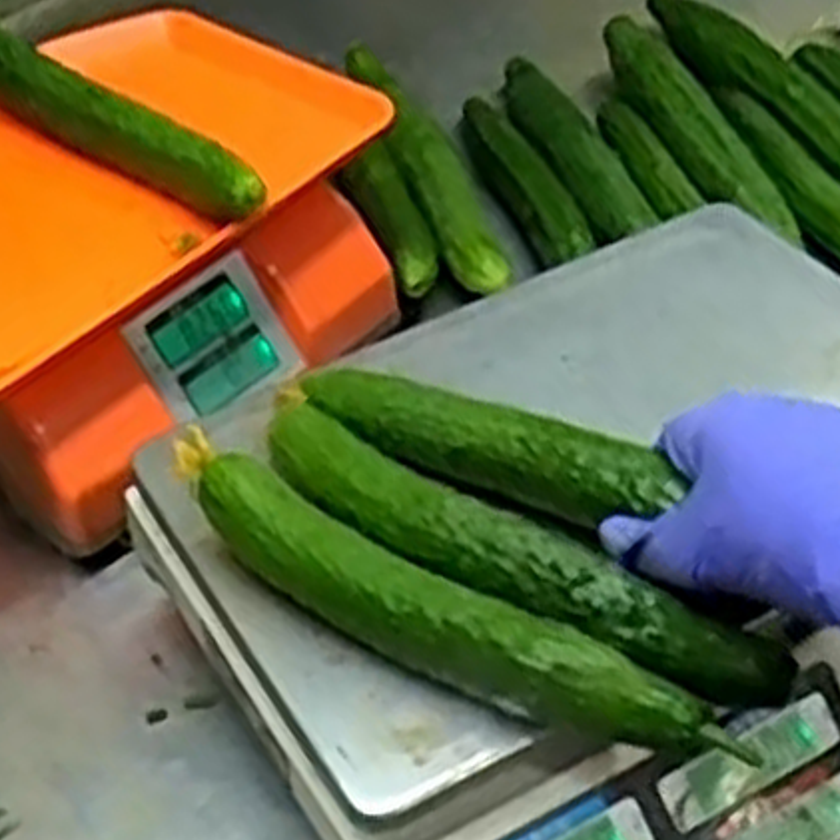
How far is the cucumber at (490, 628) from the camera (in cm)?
53.0
